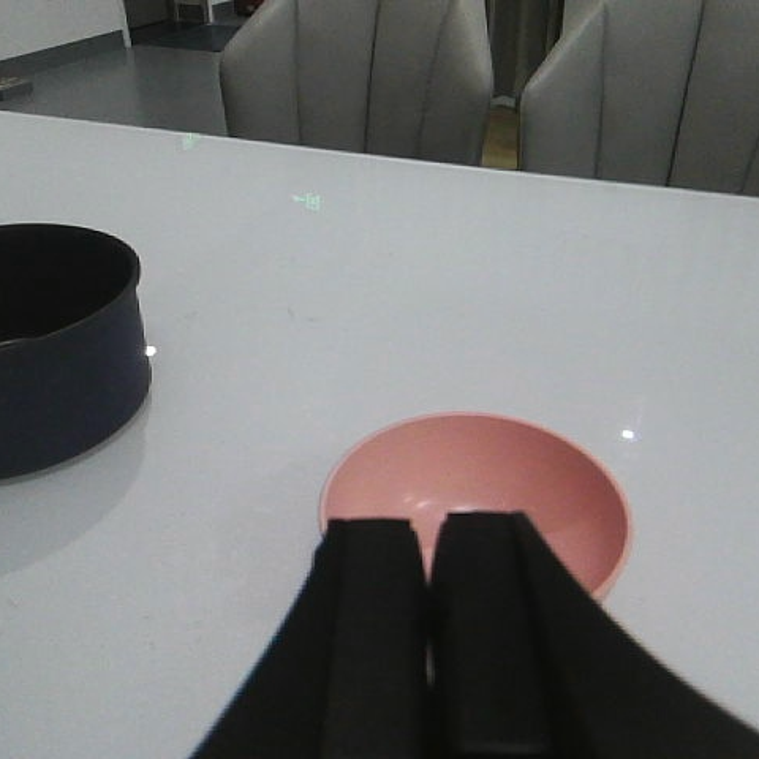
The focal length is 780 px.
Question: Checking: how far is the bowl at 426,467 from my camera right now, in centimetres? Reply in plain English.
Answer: The camera is 39.4 centimetres from the bowl at 426,467.

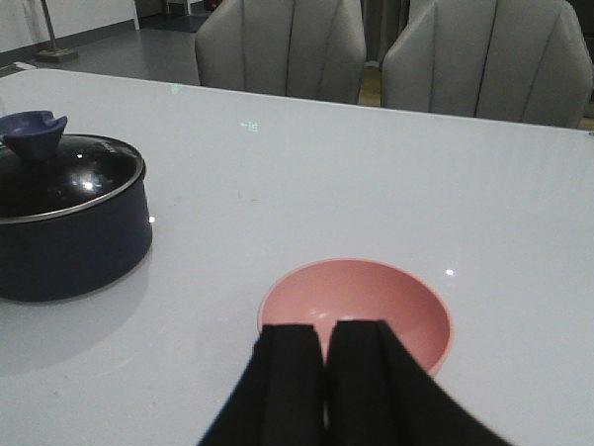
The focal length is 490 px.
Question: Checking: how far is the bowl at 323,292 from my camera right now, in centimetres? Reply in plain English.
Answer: The camera is 39.7 centimetres from the bowl at 323,292.

